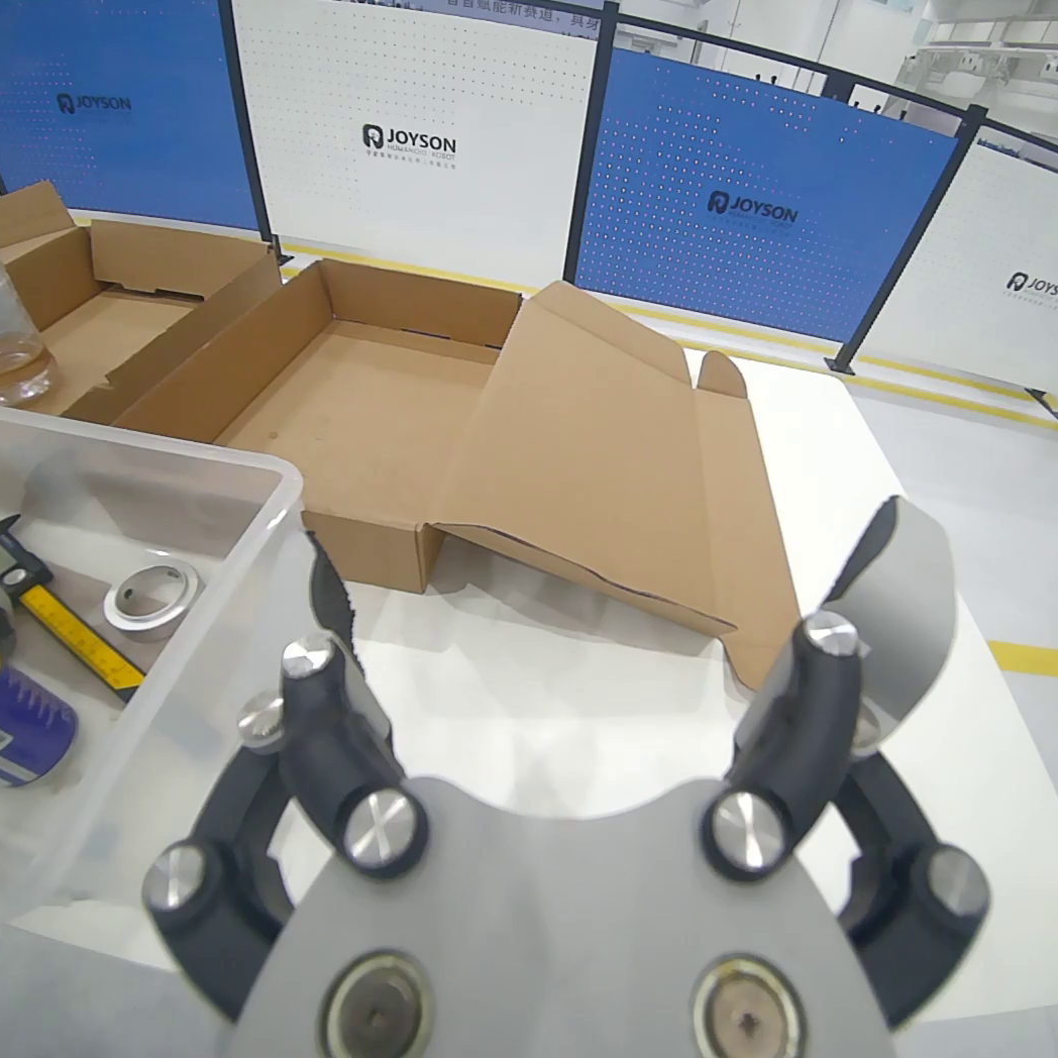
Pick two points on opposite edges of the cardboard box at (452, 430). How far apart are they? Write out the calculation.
True size ≈ 48.0 cm
Endpoints: (187, 360), (775, 516)
Size in the image = √((775 − 187)² + (516 − 360)²) = 608 px
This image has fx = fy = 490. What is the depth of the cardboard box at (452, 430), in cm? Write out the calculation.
Depth = focal length × true size ÷ size in the image = 490 × 48.0 ÷ 608 = 38.7 cm
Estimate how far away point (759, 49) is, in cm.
178.3
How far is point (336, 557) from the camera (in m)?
0.299
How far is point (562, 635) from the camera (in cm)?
31.0
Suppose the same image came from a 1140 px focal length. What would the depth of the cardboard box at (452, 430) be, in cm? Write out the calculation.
Depth = focal length × true size ÷ size in the image = 1140 × 48.0 ÷ 608 = 90.0 cm
